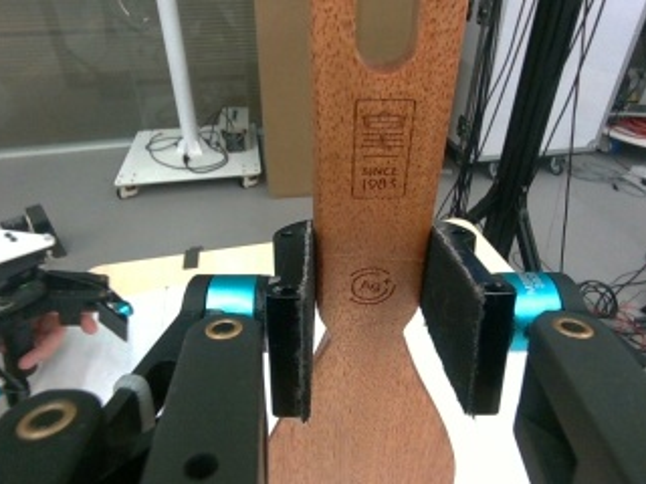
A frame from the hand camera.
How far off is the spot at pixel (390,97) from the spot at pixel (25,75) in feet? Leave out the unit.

9.1

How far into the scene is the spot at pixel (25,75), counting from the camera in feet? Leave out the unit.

7.3

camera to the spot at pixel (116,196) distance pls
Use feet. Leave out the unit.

6.6

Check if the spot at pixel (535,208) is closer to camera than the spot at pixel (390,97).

No

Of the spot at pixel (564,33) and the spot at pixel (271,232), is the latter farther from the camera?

Yes

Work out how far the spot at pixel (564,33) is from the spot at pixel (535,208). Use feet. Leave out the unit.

3.3

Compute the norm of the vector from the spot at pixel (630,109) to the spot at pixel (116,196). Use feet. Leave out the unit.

9.0

